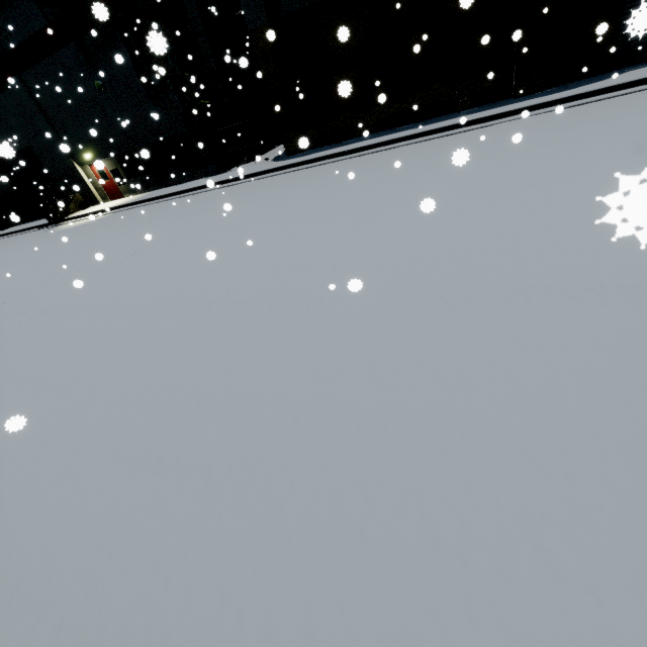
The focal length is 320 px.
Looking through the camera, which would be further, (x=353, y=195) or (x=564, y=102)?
(x=564, y=102)

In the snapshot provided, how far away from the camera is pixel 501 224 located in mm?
5176

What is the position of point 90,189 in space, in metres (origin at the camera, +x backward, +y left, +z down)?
(-22.20, 15.99, -9.19)

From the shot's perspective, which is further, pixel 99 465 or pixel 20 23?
pixel 20 23

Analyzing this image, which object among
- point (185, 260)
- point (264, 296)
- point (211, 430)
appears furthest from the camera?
point (185, 260)

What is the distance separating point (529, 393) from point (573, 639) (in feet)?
5.13

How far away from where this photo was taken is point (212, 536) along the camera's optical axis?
2479 millimetres

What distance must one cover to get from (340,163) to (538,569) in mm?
13470

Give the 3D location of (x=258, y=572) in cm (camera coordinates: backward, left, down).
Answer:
(-220, 44, 170)

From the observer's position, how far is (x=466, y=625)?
1738mm

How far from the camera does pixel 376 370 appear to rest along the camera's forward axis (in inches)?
134

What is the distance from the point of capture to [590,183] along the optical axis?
553 centimetres

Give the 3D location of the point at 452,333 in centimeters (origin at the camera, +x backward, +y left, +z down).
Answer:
(-354, -141, 11)

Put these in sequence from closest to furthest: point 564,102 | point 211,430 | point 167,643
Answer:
point 167,643 → point 211,430 → point 564,102

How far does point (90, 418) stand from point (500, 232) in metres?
6.30

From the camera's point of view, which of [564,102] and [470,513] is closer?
[470,513]

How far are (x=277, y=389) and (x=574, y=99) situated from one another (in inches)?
520

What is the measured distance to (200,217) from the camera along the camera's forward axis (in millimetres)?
11711

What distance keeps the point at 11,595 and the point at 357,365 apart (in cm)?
341

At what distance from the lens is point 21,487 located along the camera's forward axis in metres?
3.42

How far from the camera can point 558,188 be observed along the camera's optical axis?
571 cm

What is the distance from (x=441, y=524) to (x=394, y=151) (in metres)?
12.5

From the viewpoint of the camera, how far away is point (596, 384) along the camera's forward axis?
103 inches
